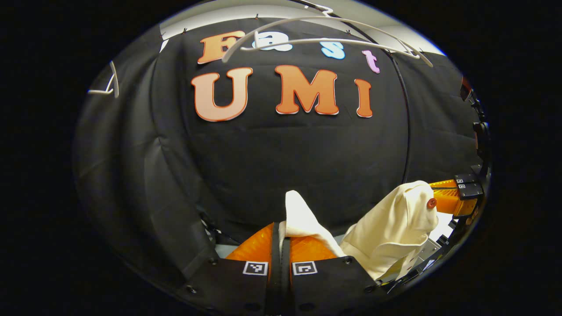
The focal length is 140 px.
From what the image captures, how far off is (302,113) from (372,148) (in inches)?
19.88

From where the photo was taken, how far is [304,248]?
90mm

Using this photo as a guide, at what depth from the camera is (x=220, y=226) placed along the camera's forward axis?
839mm

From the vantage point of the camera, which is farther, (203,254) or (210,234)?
(210,234)

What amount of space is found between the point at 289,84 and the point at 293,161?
0.461m

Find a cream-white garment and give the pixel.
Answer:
(395,228)

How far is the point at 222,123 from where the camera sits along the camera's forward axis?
63.3 centimetres

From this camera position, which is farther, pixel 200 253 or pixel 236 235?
pixel 236 235

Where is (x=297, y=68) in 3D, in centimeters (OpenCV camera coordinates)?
(9.0, -54.6, 58.2)

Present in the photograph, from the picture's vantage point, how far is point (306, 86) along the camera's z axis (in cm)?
62.5

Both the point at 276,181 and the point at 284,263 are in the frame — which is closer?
the point at 284,263

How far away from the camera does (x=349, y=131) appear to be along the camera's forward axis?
71.0 centimetres

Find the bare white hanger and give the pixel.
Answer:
(311, 40)

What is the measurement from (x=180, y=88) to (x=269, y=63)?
514 millimetres

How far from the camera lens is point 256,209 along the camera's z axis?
2.735 ft

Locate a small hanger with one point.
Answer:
(110, 86)

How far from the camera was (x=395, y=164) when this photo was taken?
2.501ft

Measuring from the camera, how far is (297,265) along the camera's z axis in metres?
0.063

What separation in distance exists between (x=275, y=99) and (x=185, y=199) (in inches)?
31.34

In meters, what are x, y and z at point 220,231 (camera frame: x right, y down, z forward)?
(-0.426, 0.573, 0.812)
